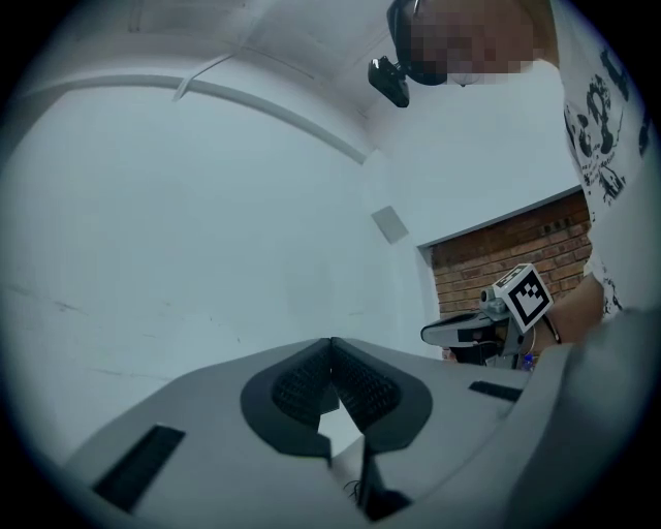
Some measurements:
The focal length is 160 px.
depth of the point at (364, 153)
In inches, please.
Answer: 42.2 inches.
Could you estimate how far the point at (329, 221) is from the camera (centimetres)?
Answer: About 74.3 centimetres from the camera.
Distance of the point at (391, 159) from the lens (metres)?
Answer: Looks like 1.084 metres.
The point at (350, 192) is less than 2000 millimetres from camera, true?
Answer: yes
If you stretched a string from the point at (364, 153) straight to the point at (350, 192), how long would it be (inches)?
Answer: Straight line: 18.9 inches.
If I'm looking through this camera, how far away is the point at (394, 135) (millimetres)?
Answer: About 1088 millimetres.
